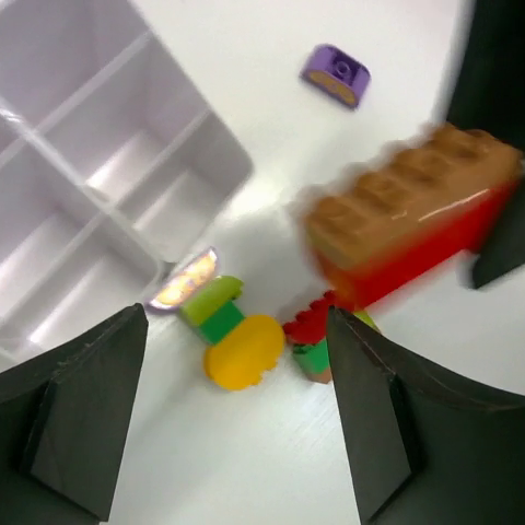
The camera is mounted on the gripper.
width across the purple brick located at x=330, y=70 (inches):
1.6
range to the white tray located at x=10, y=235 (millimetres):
290
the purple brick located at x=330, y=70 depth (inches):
15.7
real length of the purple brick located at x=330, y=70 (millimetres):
60
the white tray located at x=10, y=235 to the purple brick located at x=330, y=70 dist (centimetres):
30.8
